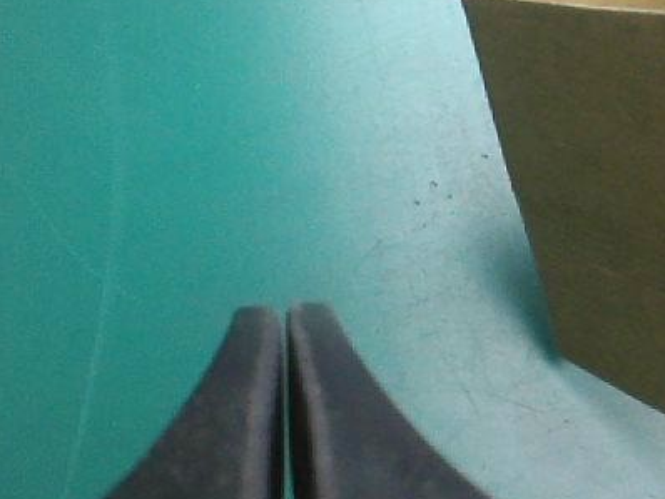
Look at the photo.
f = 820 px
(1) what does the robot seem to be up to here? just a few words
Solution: possibly approaching a brown boxy object
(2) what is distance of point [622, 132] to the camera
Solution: ~24.6 centimeters.
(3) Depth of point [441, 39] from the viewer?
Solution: ~44.6 centimeters.
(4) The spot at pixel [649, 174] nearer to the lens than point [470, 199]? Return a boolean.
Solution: True
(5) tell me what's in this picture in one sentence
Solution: a close-up of a scuffed green surface with two dark gripper fingers at the bottom and part of a brown, cardboard-like box at the right edge.
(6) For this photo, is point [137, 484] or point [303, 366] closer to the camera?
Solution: Point [137, 484].
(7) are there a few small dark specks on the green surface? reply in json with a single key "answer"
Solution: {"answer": "yes"}
